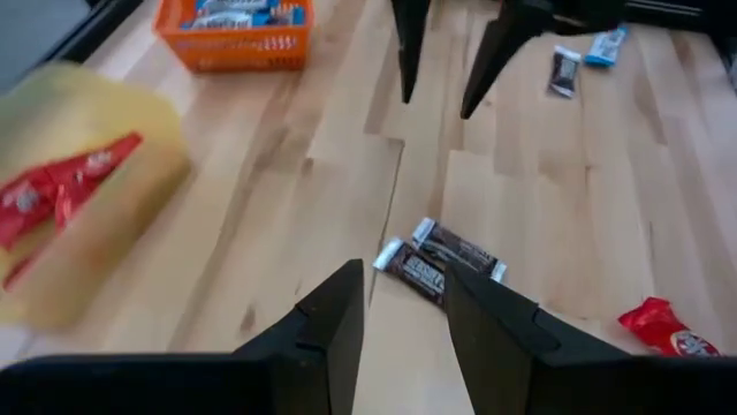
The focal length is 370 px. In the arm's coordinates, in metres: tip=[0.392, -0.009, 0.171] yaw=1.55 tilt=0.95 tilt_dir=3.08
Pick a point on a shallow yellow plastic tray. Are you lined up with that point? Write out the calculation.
Shallow yellow plastic tray: at (70, 110)
Spot straight below the gripper: (372, 382)
Error right in the picture ≈ -0.269 m
Error up in the picture ≈ 0.210 m
Picture right, in the arm's axes = (cos(yaw), sin(yaw)) = (cos(1.55), sin(1.55)) = (0.021, 1.000)
Picture up, in the arm's axes = (-sin(yaw), cos(yaw)) = (-1.000, 0.021)
Move = error right · picture right + error up · picture up = -0.269 · (0.021, 1.000) + 0.210 · (-1.000, 0.021) = (-0.216, -0.265) m
Goal = tip + move = (0.392, -0.009) + (-0.216, -0.265) = (0.176, -0.274) m
Length of the move = √((-0.216)² + (-0.265)²) = 0.342 m
Lined up (within 0.02 m)? 0.342 ≥ 0.02, so no
